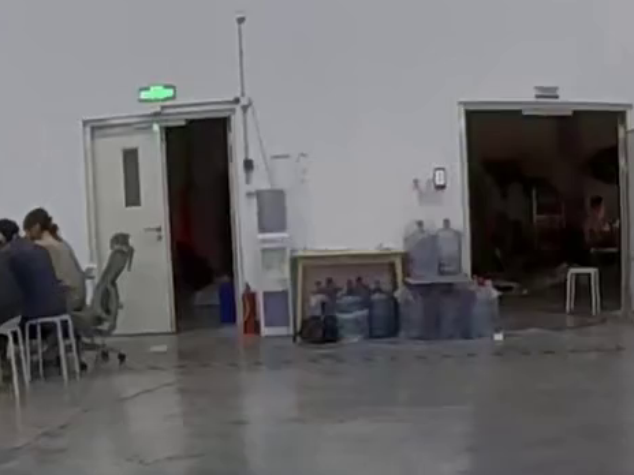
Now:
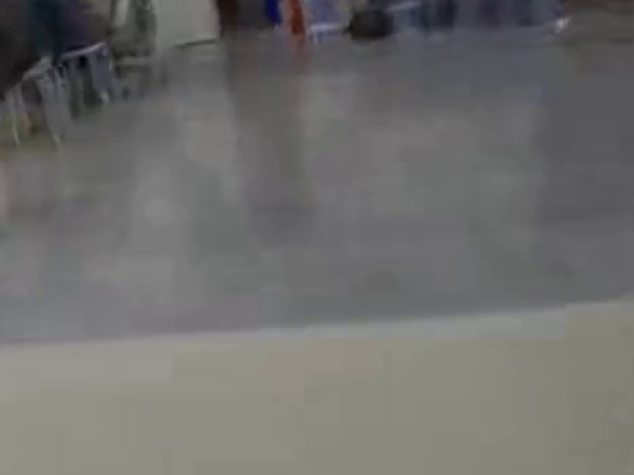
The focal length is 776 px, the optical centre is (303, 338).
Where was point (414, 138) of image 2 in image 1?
[359, 428]
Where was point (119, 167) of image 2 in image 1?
[75, 429]
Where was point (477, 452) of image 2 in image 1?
out of view
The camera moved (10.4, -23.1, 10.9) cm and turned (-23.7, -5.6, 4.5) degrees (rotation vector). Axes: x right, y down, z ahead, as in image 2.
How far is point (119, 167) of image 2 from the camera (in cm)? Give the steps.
Match in image 1: (75, 429)
Lens distortion: too large to triangulate
Depth ≈ 392.9 cm
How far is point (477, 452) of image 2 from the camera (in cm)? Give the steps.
Match in image 1: out of view, so can't triangulate
Depth ≈ 95.6 cm
